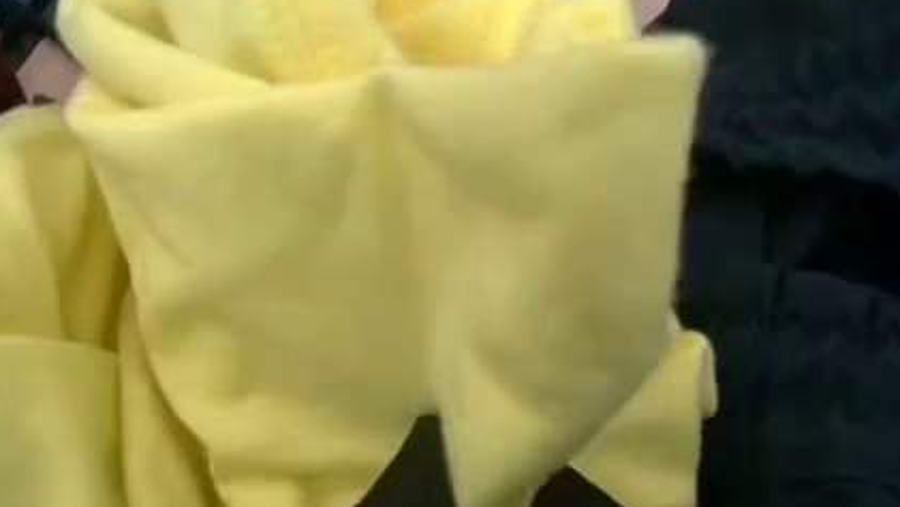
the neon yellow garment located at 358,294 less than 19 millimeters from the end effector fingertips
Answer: No.
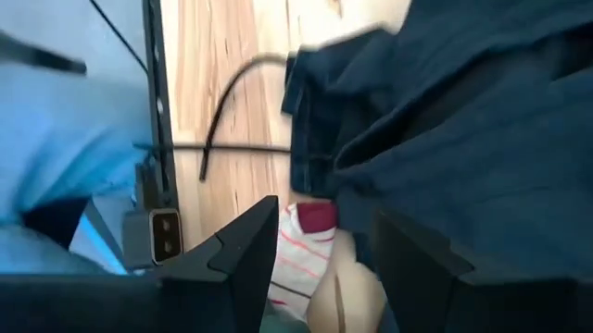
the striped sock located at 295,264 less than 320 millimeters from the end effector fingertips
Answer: Yes.
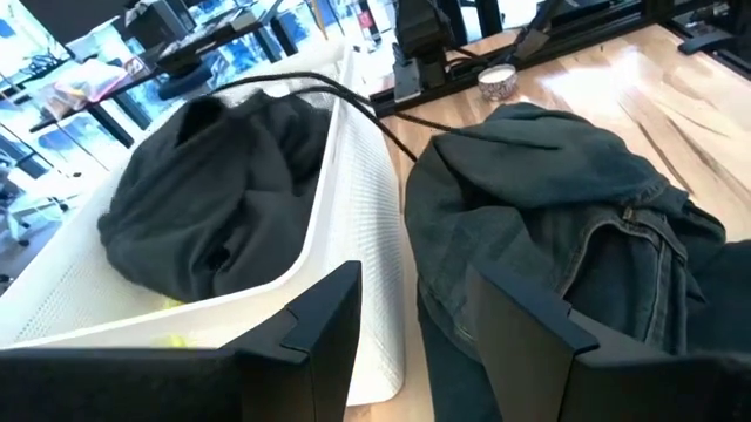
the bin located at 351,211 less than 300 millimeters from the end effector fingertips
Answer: Yes.
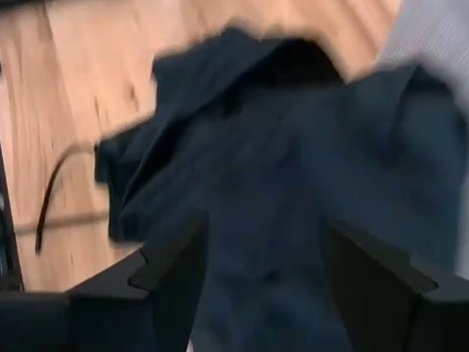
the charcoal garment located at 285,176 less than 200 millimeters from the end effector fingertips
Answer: Yes.
